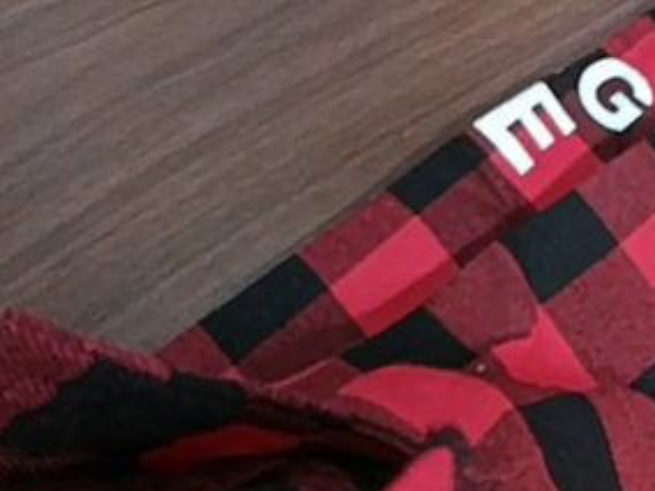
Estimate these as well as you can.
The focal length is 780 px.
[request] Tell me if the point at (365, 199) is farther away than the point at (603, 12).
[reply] no
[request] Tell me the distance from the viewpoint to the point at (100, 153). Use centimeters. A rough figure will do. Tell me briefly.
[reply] Maybe 27 cm.
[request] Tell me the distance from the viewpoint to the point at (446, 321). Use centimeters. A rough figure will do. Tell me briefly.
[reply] 24 cm, roughly.
